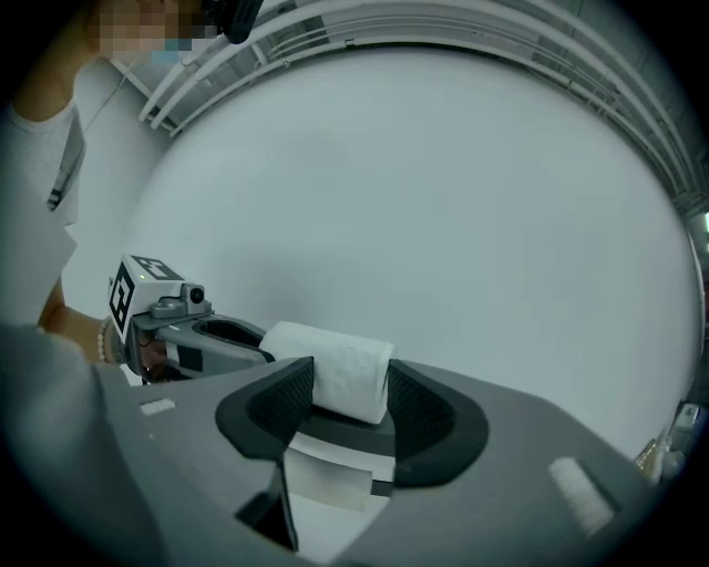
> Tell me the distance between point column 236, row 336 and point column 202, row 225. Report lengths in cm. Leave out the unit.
29.5
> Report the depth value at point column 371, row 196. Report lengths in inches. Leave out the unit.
7.9
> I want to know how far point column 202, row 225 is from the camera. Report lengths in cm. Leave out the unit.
27.3
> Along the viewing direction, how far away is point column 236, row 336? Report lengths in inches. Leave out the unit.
5.7
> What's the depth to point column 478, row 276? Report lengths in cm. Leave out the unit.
15.8
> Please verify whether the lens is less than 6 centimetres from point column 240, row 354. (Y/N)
N
